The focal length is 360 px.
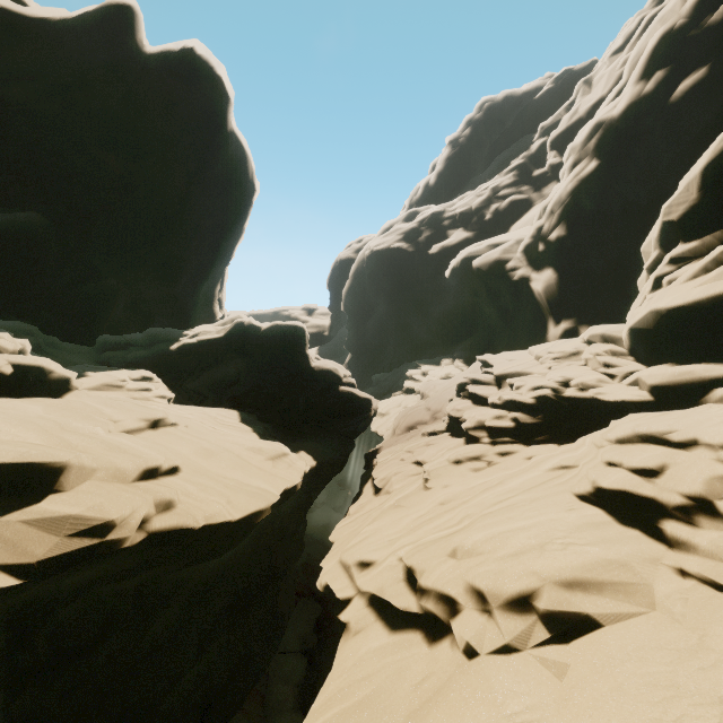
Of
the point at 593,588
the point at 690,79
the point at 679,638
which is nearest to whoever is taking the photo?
the point at 679,638

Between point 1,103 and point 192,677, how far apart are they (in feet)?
110

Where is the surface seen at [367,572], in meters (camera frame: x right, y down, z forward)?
(0.14, 4.89, 8.39)

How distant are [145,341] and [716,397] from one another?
24065 millimetres

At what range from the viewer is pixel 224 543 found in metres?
7.77

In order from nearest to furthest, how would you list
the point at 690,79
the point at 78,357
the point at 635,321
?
the point at 635,321 → the point at 78,357 → the point at 690,79

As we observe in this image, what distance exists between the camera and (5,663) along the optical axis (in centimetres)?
530

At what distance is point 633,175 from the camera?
2634 cm

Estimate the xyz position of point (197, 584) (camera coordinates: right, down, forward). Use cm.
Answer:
(-433, 587, 952)

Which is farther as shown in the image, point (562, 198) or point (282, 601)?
point (562, 198)

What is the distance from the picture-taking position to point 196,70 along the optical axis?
2497 centimetres

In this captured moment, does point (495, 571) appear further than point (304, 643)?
No

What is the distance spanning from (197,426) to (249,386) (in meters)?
6.09

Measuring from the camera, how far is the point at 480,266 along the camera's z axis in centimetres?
3659

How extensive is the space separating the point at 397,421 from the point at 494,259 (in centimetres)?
2088

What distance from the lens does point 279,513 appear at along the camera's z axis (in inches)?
462

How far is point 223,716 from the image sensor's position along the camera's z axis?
445 inches

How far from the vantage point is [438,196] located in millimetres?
78125

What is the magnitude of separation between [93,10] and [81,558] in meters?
33.9

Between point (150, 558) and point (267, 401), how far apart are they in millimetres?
10793

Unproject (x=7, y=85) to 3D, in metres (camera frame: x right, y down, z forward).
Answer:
(-22.62, -17.65, 23.09)

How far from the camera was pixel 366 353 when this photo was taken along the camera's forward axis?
230 ft

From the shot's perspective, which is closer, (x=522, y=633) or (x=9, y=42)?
(x=522, y=633)
